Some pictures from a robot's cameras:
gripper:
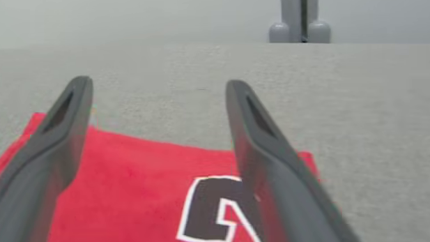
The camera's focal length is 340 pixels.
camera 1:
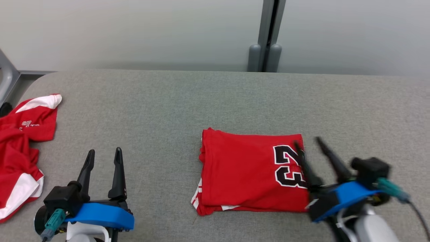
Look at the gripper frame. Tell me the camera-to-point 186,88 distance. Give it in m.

That's 0.346 m.

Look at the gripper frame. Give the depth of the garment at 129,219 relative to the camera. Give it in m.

0.193 m or so.

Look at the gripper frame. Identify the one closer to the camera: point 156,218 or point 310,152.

Point 156,218.

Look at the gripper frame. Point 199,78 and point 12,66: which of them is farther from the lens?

Point 12,66 is the more distant one.

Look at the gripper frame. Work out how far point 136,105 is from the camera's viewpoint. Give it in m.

Maybe 0.333 m.

